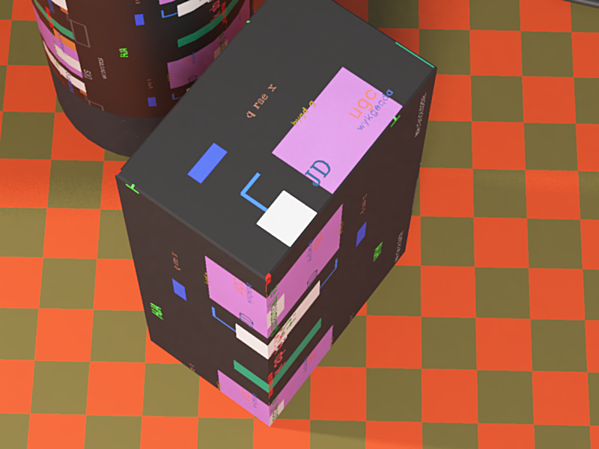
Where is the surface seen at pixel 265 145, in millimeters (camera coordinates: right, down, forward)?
(-11, -26, 561)

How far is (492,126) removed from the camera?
0.748 metres

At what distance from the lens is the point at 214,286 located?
585 millimetres

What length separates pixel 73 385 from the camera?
701 mm

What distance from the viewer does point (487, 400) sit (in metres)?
0.700

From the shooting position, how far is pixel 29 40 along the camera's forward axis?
762 mm

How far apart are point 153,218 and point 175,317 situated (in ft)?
0.304

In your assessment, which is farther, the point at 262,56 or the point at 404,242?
the point at 404,242

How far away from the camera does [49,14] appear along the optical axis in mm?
652

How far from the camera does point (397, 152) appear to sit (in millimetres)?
597

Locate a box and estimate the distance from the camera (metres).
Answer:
(277, 197), 0.554 metres

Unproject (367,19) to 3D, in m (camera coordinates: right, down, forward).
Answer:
(0.030, -0.091, 0.768)

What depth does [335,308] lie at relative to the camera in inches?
26.24

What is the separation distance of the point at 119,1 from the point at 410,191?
13.2cm

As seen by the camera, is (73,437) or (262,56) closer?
(262,56)

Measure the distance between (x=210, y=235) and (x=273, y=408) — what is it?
148 mm

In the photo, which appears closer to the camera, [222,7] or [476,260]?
[222,7]

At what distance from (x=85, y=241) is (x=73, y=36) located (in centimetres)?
10.6
